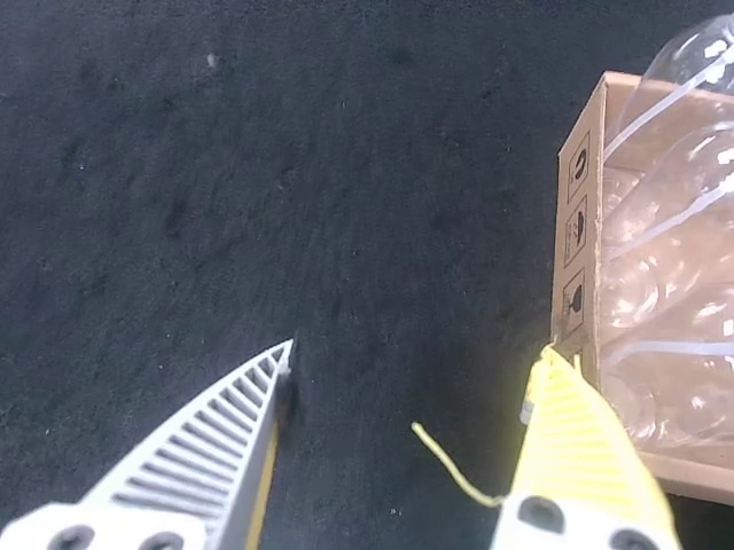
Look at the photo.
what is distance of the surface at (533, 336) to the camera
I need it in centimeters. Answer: 22.0
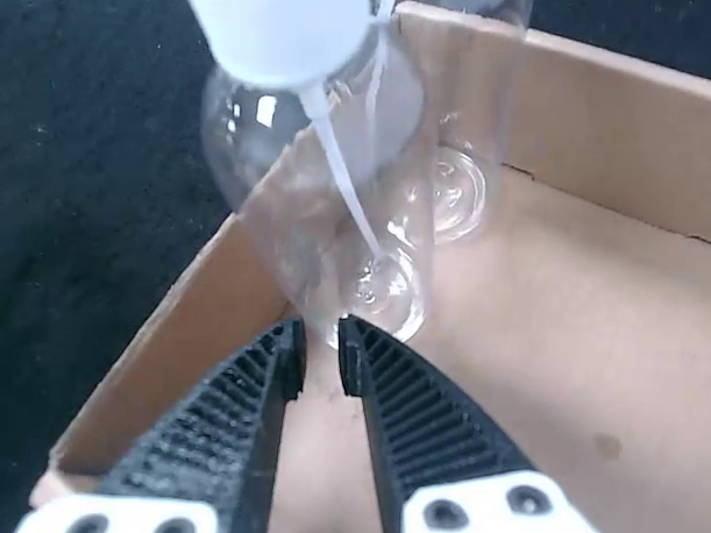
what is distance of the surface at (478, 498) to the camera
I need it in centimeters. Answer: 7.6
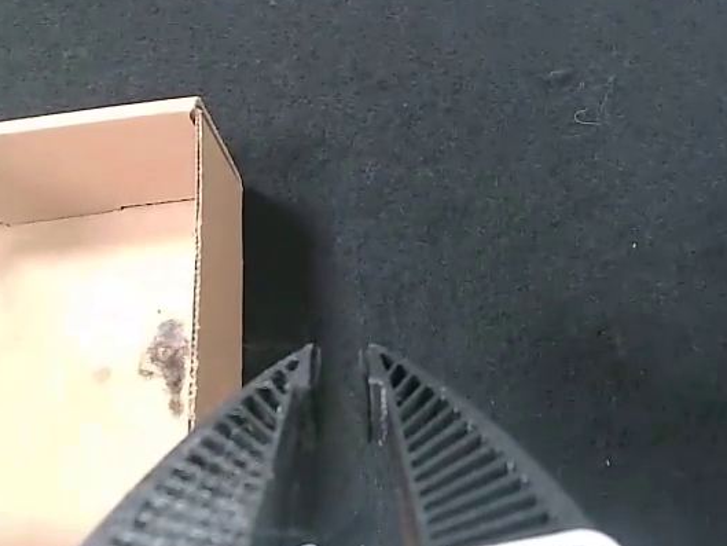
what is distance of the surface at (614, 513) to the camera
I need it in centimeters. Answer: 18.7
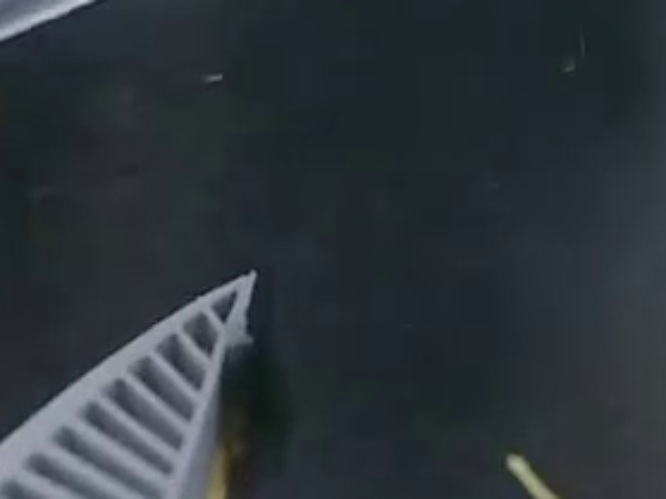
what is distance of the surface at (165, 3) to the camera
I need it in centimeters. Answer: 18.0
